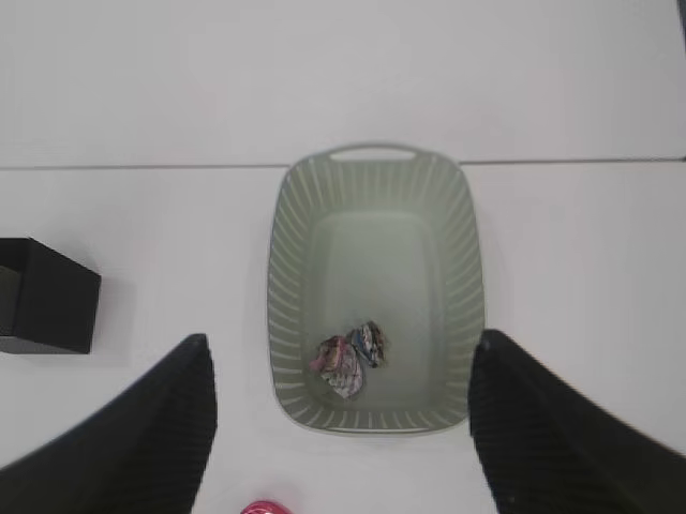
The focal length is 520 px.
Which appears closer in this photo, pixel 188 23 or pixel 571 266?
pixel 571 266

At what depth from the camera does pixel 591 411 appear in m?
0.084

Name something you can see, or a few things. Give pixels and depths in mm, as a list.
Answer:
- basket (295, 268): 460 mm
- black holder (43, 296): 422 mm

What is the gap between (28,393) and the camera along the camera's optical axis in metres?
0.477

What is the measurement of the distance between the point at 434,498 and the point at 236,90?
44.4cm

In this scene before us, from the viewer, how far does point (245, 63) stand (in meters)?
0.585

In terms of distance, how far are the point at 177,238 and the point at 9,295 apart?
14.8cm

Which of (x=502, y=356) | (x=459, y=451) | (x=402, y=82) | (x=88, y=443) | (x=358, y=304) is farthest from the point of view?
(x=402, y=82)

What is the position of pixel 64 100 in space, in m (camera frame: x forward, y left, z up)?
(0.580, 0.307, 0.150)

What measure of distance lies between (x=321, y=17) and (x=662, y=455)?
602 mm

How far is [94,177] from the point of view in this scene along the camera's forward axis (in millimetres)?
546

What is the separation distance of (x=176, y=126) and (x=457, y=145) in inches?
11.71

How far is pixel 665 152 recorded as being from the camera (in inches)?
20.74

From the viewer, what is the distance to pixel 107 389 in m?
0.476

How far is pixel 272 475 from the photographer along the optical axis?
1.465ft

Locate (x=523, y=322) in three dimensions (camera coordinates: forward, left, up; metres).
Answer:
(0.480, -0.162, -0.078)

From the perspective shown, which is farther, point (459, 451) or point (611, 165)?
point (611, 165)

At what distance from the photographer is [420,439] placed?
452mm
